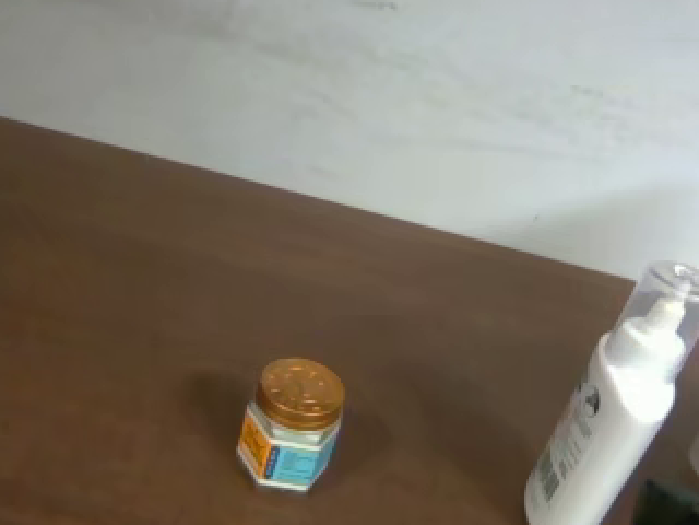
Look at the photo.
The longest visible dimension of the small gold-lidded jar is 62 mm.
The distance between the lens and the small gold-lidded jar is 311 mm.
The small gold-lidded jar measures 42 mm across.
